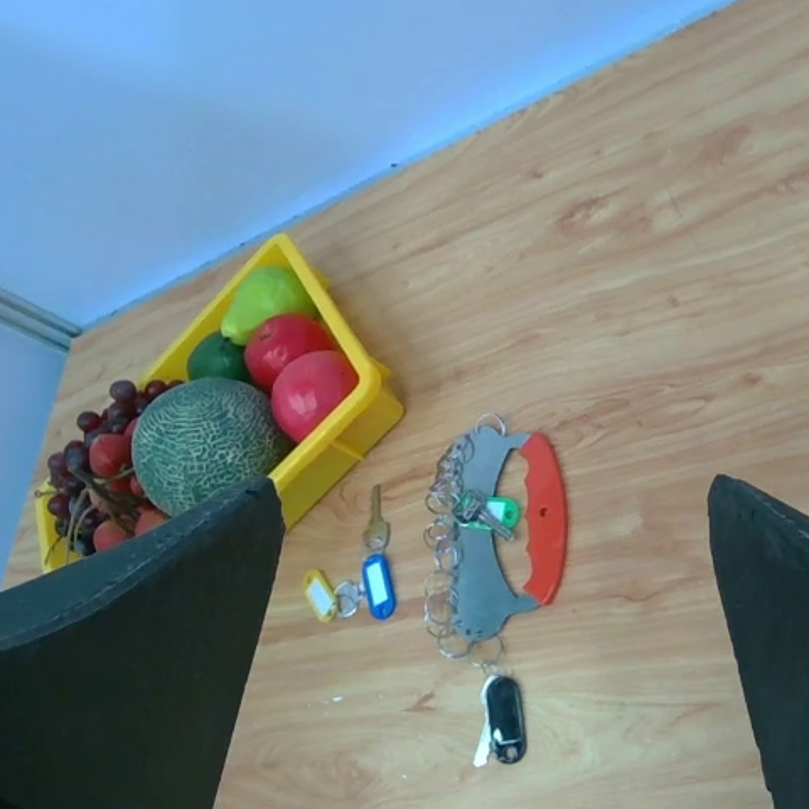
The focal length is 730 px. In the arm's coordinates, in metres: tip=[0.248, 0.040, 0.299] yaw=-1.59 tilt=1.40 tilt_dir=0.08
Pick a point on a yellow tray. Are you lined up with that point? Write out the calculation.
Yellow tray: pixel (366, 413)
Where the gripper would land if lowered vertically: (776, 668)
Error right in the picture ≈ -0.259 m
Error up in the picture ≈ 0.201 m
Picture right, in the arm's axes = (cos(yaw), sin(yaw)) = (cos(-1.59), sin(-1.59)) = (-0.019, -1.000)
Picture up, in the arm's axes = (-sin(yaw), cos(yaw)) = (1.000, -0.019)
Move = error right × picture right + error up × picture up = -0.259 × (-0.019, -1.000) + 0.201 × (1.000, -0.019) = (0.206, 0.255) m
Goal = tip + move = (0.248, 0.040) + (0.206, 0.255) = (0.454, 0.295) m
Length of the move = √(0.206² + 0.255²) = 0.328 m
Lined up (within 0.02 m)? 0.328 ≥ 0.02, so no
